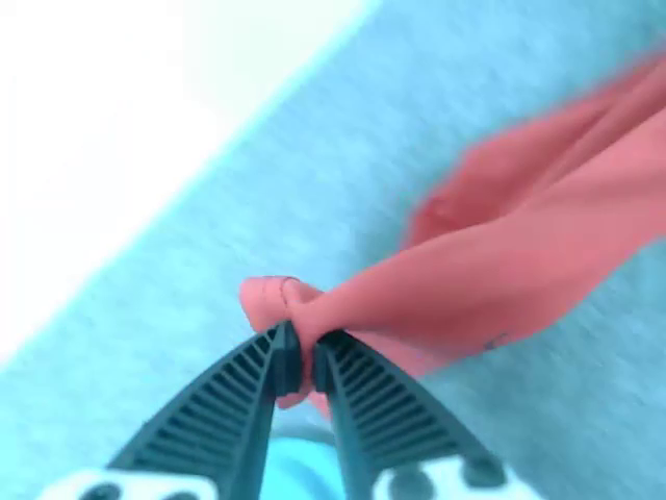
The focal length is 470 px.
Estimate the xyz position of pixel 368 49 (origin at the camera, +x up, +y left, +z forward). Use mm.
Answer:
(163, -39, 399)

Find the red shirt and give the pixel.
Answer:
(489,281)

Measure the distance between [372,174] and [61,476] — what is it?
13.48 inches

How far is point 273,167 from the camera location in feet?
1.299

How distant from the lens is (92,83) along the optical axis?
1.477 ft

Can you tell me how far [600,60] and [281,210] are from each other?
26.2 centimetres

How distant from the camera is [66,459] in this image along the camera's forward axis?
1.243 feet

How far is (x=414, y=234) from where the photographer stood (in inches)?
13.31

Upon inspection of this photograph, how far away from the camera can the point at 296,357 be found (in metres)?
0.125

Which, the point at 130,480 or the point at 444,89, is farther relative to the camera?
the point at 444,89

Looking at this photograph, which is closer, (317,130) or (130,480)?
(130,480)

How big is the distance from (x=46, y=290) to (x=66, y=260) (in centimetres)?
3.1

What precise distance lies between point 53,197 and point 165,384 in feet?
0.678

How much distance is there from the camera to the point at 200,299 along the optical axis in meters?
0.386

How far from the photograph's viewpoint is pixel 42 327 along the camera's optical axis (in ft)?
1.392

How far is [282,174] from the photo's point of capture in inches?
15.42

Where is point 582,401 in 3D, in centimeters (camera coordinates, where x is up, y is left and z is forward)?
(-9.7, -16.0, 29.3)
